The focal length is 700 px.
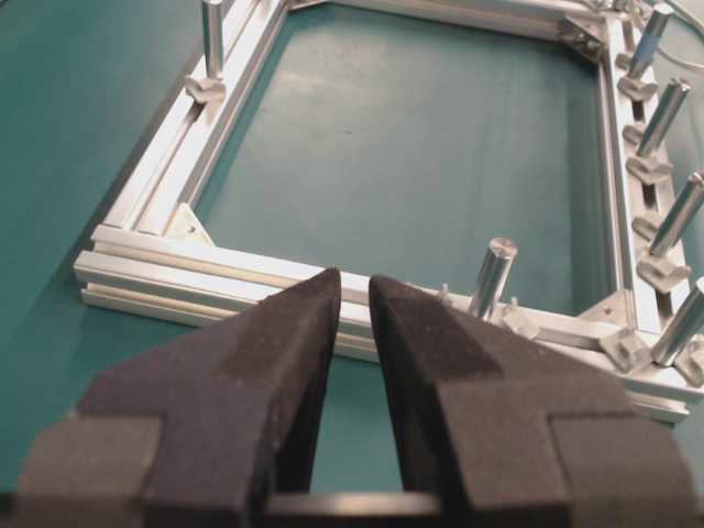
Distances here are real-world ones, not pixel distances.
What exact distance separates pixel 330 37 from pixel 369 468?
35.0 cm

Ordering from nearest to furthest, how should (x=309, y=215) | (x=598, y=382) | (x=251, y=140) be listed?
(x=598, y=382) < (x=309, y=215) < (x=251, y=140)

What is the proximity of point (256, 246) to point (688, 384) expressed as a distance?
0.759ft

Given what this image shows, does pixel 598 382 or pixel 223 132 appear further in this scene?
pixel 223 132

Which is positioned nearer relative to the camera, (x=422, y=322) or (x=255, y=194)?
(x=422, y=322)

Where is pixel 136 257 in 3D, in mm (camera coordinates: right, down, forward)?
(-103, -1, 355)

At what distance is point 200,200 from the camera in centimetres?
41.5

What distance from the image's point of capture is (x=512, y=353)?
0.301 ft

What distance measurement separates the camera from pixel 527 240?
41.6 centimetres

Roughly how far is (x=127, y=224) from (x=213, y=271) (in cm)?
5.5

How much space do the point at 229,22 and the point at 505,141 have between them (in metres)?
0.211

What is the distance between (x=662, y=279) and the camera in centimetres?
37.1

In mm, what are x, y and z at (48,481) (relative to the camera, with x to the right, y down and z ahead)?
(-28, 22, 68)

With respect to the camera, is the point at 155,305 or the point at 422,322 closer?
the point at 422,322

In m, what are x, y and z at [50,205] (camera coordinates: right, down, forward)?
(-0.167, -0.032, 0.403)

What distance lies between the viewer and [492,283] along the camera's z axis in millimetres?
313

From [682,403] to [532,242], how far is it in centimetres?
12.2

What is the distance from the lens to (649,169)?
42.1 centimetres

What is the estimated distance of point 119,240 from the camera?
1.159 ft

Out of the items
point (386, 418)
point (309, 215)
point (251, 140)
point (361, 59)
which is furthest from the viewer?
point (361, 59)

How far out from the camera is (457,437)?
0.239 feet

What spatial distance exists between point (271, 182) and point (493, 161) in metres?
0.147

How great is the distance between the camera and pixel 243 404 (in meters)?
0.076
